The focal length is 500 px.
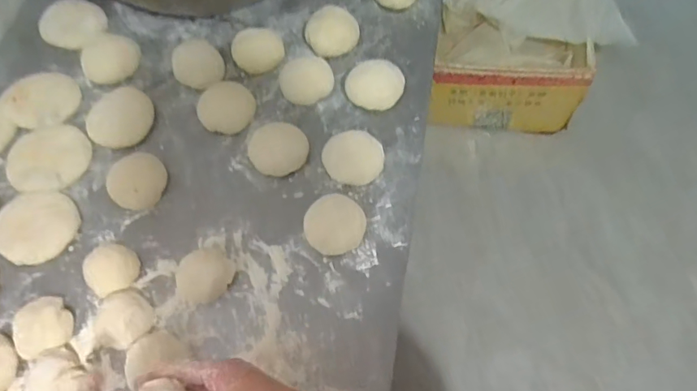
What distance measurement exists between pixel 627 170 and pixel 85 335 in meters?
1.516

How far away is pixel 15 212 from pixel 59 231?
63 mm

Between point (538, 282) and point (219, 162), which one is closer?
point (219, 162)

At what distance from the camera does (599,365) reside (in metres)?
1.241

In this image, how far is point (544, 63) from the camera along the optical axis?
52.84 inches

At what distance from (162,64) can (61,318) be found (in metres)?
0.343

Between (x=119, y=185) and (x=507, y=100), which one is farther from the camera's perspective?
(x=507, y=100)

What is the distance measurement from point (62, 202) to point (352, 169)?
1.120ft

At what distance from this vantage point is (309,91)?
2.039 ft

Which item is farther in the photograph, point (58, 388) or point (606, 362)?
point (606, 362)

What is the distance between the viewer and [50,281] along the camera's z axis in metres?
0.551

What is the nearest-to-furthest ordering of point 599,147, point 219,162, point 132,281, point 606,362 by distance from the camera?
1. point 132,281
2. point 219,162
3. point 606,362
4. point 599,147

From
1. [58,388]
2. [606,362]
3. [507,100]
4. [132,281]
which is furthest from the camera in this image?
[507,100]

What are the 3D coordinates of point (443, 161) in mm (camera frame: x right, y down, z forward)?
(281, -103, 1488)

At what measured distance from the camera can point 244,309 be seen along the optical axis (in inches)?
20.66

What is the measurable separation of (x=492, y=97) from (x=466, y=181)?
26.5cm

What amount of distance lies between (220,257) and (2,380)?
9.54 inches

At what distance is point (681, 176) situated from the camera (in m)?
1.490

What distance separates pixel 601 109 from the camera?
1.496 meters

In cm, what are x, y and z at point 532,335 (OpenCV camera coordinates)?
(46.2, 35.2, 125.8)

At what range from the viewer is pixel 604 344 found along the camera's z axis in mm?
1258

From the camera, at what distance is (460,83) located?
52.63 inches

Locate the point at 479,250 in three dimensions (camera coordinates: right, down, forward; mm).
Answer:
(347, 145, 1325)
